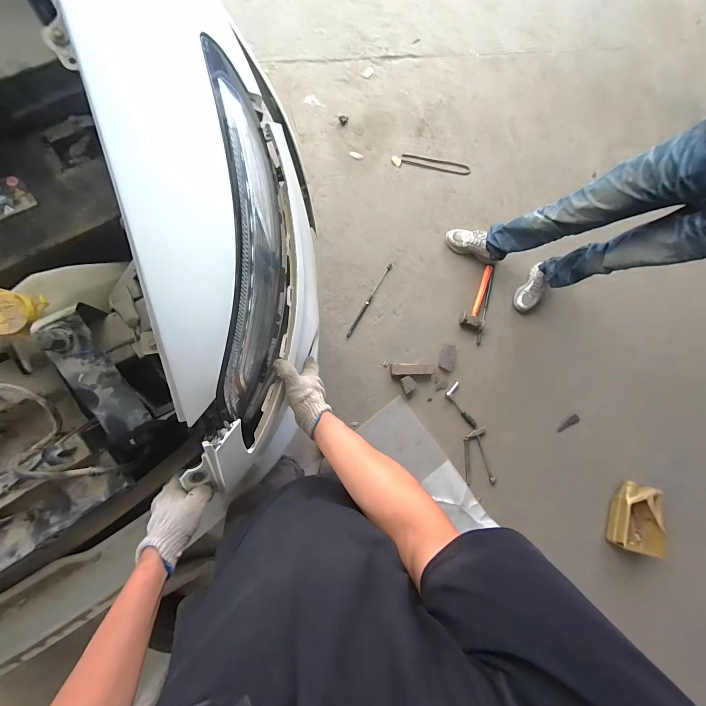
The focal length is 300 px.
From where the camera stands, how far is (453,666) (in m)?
0.182

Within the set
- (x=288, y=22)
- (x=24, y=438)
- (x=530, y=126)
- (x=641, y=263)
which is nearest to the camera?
(x=24, y=438)

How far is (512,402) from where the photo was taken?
4.497ft

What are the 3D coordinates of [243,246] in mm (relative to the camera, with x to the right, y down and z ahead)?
(-157, -153, 437)

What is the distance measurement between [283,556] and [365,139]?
1705 millimetres

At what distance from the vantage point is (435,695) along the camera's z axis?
0.550 ft

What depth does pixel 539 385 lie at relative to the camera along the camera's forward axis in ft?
4.626

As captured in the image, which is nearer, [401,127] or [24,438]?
[24,438]

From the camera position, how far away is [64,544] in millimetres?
624

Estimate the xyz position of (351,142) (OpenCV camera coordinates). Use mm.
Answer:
(-9, -1021, 1467)

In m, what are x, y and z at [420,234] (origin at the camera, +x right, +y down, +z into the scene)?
(0.326, -0.575, 1.468)

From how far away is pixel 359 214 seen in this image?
1.443 m

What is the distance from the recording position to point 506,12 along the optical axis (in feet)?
5.410

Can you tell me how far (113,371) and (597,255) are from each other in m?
1.475

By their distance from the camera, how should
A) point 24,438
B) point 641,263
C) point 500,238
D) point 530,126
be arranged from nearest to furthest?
point 24,438, point 641,263, point 500,238, point 530,126

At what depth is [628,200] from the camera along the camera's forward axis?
883 mm

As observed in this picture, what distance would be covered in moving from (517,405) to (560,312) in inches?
20.50

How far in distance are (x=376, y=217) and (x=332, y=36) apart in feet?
3.071

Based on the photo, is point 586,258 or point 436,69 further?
point 436,69

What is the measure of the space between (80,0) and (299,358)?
20.60 inches

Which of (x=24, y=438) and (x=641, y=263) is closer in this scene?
(x=24, y=438)

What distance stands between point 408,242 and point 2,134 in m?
1.296

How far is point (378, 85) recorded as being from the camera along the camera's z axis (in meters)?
1.522
